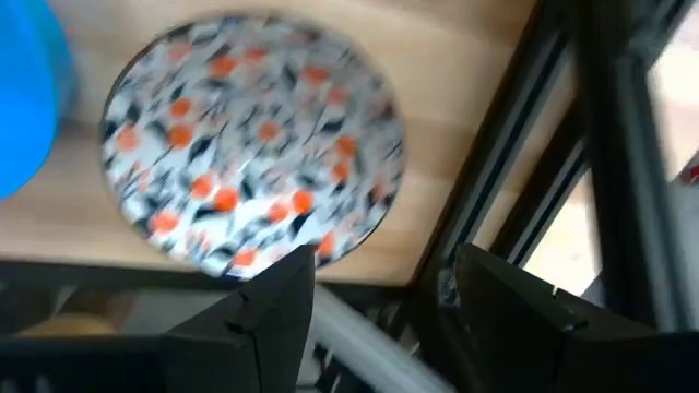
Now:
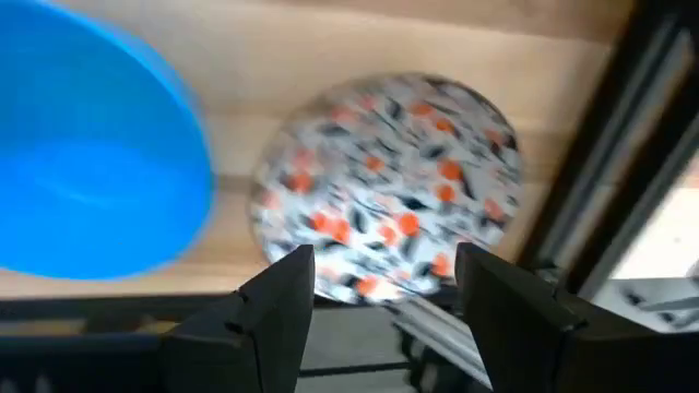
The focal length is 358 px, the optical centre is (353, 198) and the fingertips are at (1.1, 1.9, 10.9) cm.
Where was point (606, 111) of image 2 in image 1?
[505, 112]
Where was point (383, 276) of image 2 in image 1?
[265, 254]
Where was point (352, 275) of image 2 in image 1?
[230, 249]
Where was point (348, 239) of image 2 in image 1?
[230, 209]
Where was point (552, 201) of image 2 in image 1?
[458, 198]
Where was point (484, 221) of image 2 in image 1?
[372, 202]
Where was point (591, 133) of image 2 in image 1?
[491, 132]
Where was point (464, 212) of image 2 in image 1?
[355, 192]
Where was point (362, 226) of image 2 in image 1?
[247, 197]
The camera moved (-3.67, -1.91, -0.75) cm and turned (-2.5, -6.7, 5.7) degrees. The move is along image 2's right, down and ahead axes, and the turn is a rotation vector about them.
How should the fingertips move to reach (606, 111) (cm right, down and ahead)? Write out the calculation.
Same point in image 1: (505, 112)
Lens distortion: small
Without the rotation = (505, 112) rotated by (2.5, 6.7, -5.7) degrees = (549, 72)
Parallax in x = 549 - 606 = -57 px
Pixels from centre = 549 - 353 = 196 px
Depth = (focal length · move right - pixels from centre · move ahead) / parallax = (358 · (-3.67) - 196 · (-0.75)) / (-57) = (-1313.86 - (-147)) / (-57) = -1166.86 / (-57) = 20.5 cm
Right of the camera ≈ 14.8 cm
Down from the camera ≈ -5.0 cm
From the fingertips = (right, down, depth) - fingertips = (14.8, -5.0, 20.5) - (1.1, 1.9, 10.9) = (13.7, -6.9, 9.6) cm
Between the fingers? no
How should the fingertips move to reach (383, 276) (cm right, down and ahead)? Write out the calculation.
Same point in image 1: (265, 254)
Lens distortion: small
Without the rotation = (265, 254) rotated by (2.5, 6.7, -5.7) degrees = (314, 243)
Parallax in x = 314 - 383 = -69 px
Pixels from centre = 314 - 353 = -39 px
Depth = (focal length · move right - pixels from centre · move ahead) / parallax = (358 · (-3.67) - (-39) · (-0.75)) / (-69) = (-1313.86 - 29.25) / (-69) = -1343.11 / (-69) = 19.5 cm
Right of the camera = (x - centre x) · depth / focal length = (383 - 353) · 19.5 / 358 = 1.6 cm
Down from the camera = (y - centre y) · depth / focal length = (276 - 198) · 19.5 / 358 = 4.2 cm
From the fingertips = (right, down, depth) - fingertips = (1.6, 4.2, 19.5) - (1.1, 1.9, 10.9) = (0.5, 2.3, 8.6) cm
Between the fingers? no
